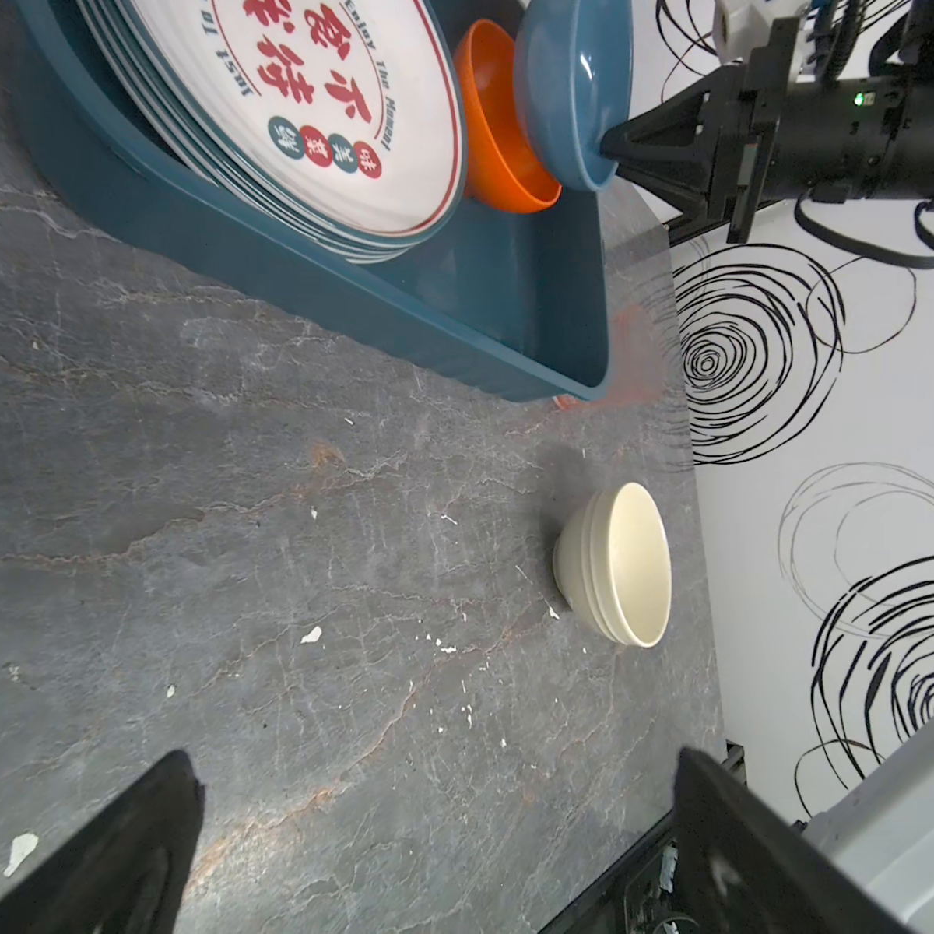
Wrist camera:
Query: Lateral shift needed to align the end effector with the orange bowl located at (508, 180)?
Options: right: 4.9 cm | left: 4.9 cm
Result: right: 4.9 cm
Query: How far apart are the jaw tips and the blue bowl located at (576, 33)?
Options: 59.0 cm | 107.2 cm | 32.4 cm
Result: 32.4 cm
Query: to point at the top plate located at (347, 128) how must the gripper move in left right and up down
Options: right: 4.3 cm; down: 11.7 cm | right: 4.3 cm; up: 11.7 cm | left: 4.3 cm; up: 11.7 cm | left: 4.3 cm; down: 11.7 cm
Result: left: 4.3 cm; up: 11.7 cm
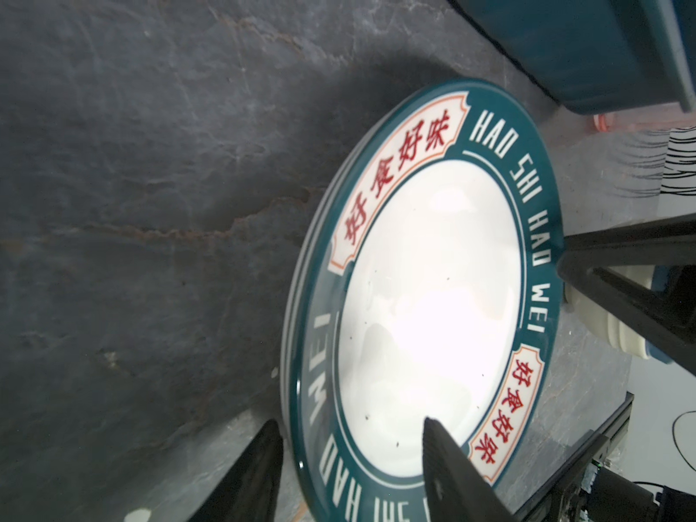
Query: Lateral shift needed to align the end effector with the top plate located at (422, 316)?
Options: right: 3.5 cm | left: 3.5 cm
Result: right: 3.5 cm
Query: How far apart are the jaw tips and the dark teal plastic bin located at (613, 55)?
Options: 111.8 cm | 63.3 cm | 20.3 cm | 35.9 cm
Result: 20.3 cm
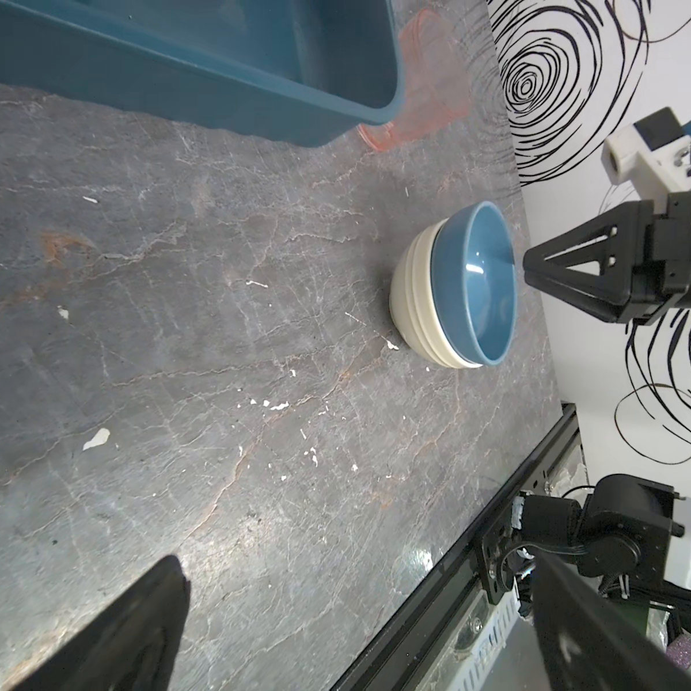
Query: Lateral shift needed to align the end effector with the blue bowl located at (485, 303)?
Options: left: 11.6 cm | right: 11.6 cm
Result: right: 11.6 cm
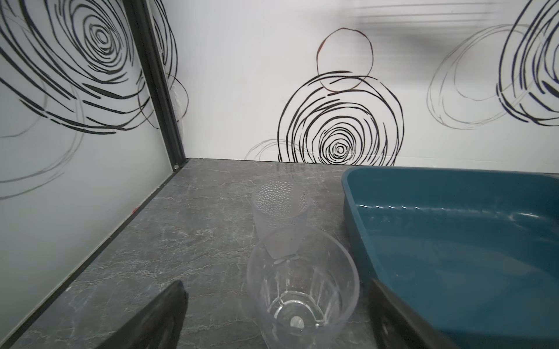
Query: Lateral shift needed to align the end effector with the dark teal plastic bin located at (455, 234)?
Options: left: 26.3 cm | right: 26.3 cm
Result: right: 26.3 cm
